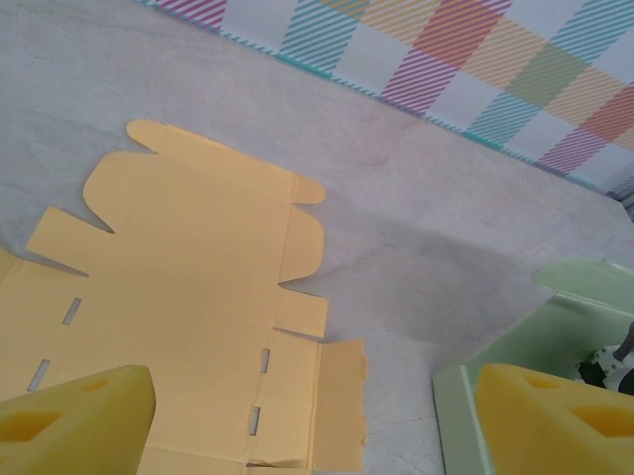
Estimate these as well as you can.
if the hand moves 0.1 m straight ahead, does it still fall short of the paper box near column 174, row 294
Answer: Yes
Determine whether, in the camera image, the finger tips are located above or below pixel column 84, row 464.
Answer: Above
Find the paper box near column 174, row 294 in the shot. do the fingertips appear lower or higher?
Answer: Lower
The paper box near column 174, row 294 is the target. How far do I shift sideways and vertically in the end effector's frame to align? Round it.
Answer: 0.11 m left / 0.10 m down
